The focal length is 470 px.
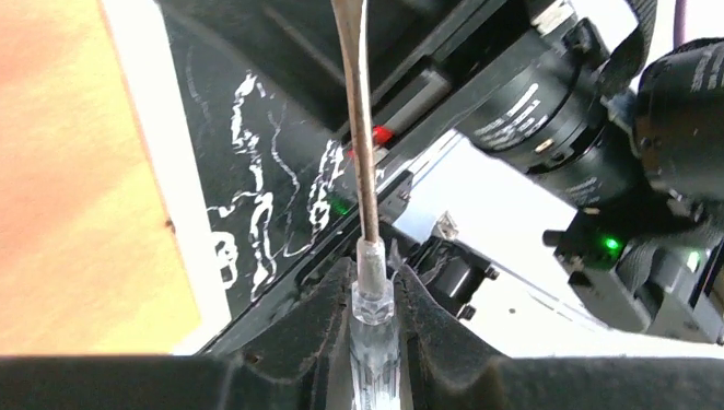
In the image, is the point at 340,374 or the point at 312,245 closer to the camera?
the point at 340,374

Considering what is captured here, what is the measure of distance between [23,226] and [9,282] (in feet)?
0.080

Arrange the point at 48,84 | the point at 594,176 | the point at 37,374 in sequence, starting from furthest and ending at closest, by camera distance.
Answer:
the point at 594,176 → the point at 48,84 → the point at 37,374

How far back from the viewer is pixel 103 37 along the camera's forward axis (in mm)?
165

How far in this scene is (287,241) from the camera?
398 mm

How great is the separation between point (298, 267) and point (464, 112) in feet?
1.026

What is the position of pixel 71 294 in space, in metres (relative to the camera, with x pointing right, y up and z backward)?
(-0.128, -0.040, -0.212)

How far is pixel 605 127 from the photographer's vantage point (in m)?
0.179

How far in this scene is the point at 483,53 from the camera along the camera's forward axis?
5.77 inches

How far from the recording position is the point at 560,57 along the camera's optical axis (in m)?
0.161

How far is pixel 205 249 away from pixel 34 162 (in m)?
0.144

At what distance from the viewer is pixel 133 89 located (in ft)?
0.603

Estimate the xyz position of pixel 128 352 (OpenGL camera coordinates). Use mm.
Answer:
(-129, -82, -266)

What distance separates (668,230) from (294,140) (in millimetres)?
232

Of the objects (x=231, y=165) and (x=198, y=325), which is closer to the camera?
(x=231, y=165)

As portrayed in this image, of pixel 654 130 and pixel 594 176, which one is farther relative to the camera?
pixel 594 176

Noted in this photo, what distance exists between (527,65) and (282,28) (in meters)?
0.080

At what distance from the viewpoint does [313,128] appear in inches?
13.58

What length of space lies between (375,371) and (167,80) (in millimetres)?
146

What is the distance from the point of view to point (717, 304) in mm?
220

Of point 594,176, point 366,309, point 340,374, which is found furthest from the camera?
point 594,176

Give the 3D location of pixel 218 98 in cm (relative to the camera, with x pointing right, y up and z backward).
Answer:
(-7.6, 5.6, -25.3)

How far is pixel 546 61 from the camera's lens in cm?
15.7
